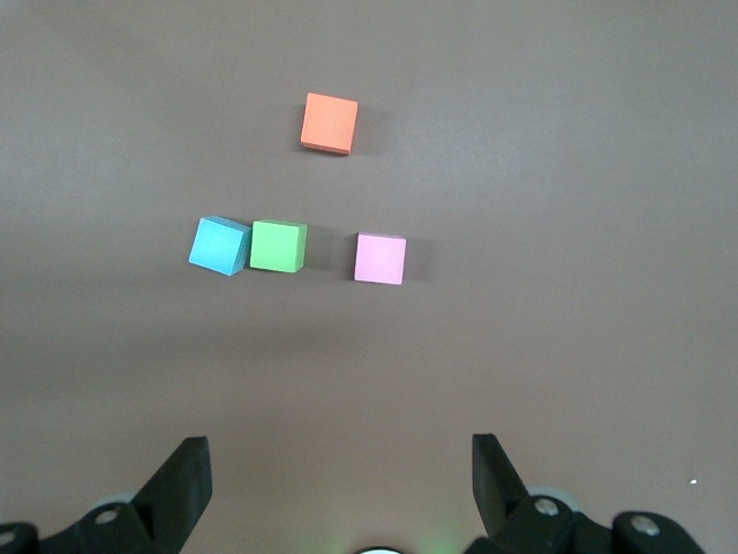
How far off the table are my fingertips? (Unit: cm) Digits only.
48.2
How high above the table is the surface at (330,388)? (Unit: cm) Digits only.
0.0
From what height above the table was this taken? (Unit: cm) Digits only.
63.4
